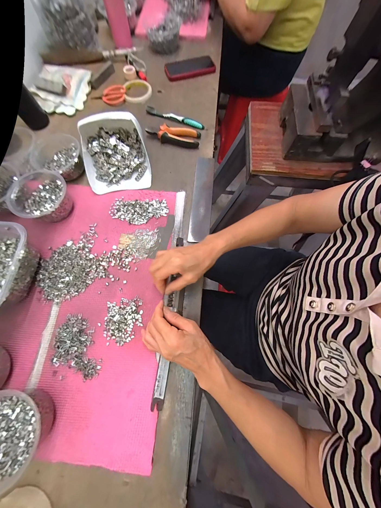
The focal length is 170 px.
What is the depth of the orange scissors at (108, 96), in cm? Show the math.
Edges: (91, 98), (125, 88)
True size across the view ≈ 11.2 cm
Apparent size = √((125 - 91)² + (98 - 88)²) = 35 px
Distance = focal length × true size / apparent size = 170 × 11.2 / 35 = 54.4 cm
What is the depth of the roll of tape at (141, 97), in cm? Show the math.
Edges: (125, 91), (152, 91)
True size across the view ≈ 8.7 cm
Apparent size = 152 - 125 = 27 px
Distance = focal length × true size / apparent size = 170 × 8.7 / 27 = 54.8 cm
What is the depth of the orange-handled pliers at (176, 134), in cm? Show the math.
Edges: (145, 129), (199, 139)
True size across the view ≈ 15.6 cm
Apparent size = √((199 - 145)² + (139 - 129)²) = 55 px
Distance = focal length × true size / apparent size = 170 × 15.6 / 55 = 48.2 cm
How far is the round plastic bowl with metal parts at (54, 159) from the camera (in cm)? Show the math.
Edges: (30, 159), (82, 159)
True size across the view ≈ 13.4 cm
Apparent size = 82 - 30 = 52 px
Distance = focal length × true size / apparent size = 170 × 13.4 / 52 = 43.8 cm
